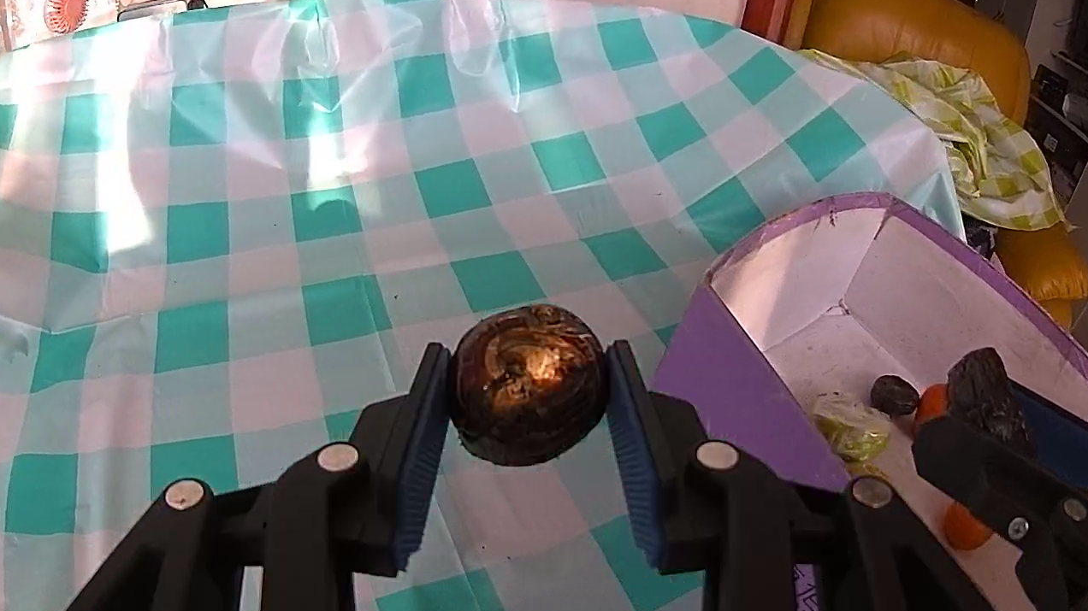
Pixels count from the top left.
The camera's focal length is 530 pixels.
the dark wrinkled fruit @ x=530, y=390 width ... 3.2 centimeters
